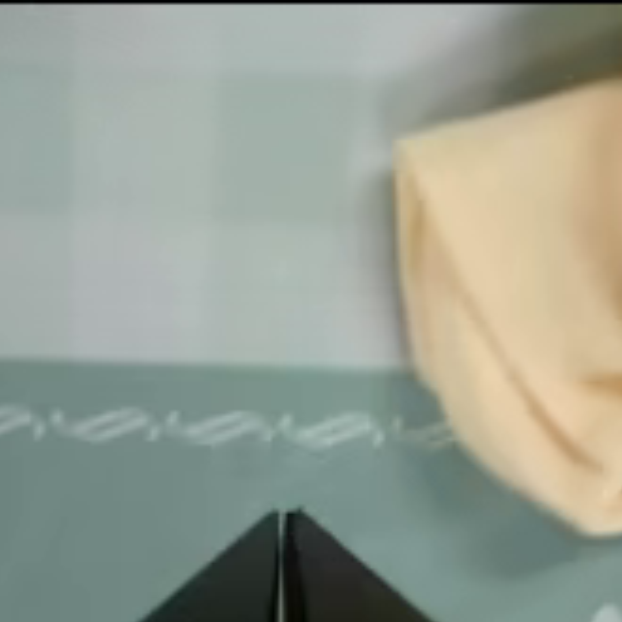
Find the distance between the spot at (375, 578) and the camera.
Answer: 15.2cm
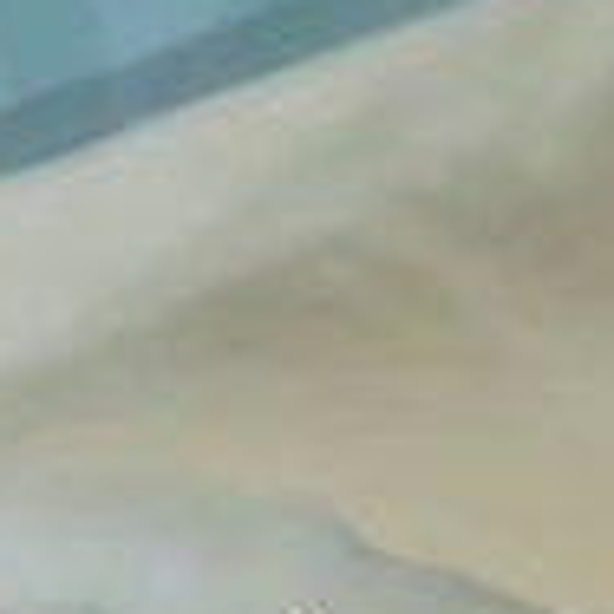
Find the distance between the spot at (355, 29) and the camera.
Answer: 26.4cm
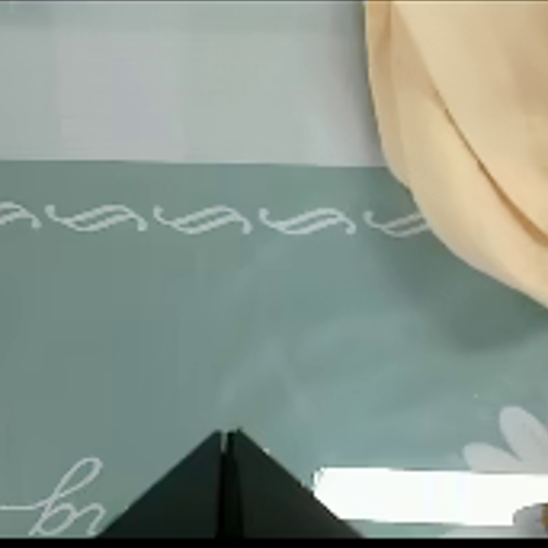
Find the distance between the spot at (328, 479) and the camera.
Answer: 30.0cm
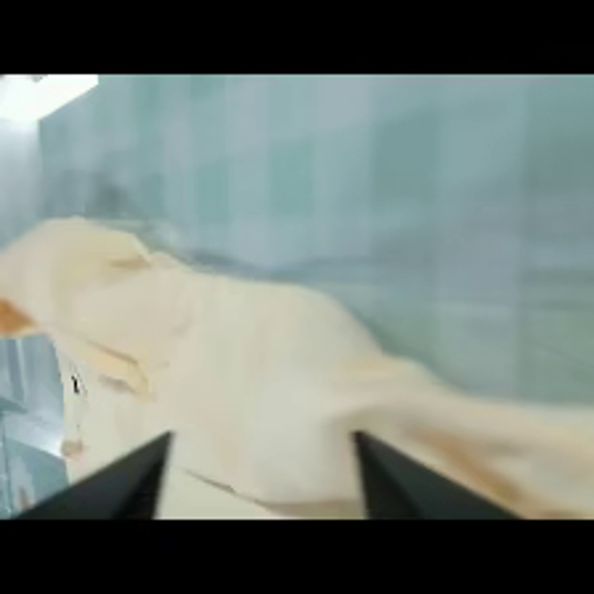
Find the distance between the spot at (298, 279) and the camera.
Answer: 35.3cm
